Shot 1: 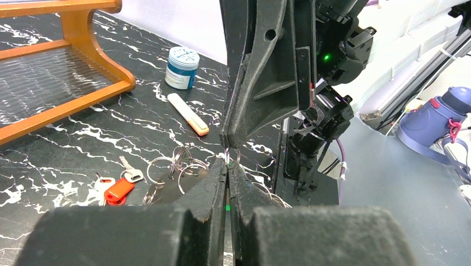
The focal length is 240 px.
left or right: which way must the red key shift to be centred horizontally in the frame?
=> right
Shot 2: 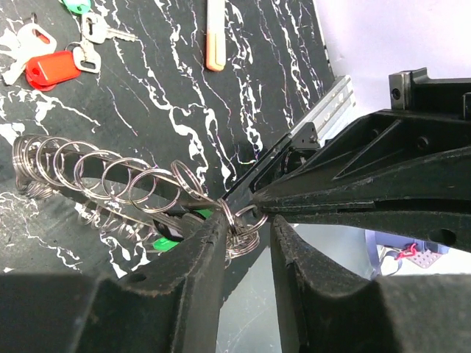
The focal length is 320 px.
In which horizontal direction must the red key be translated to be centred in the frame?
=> right
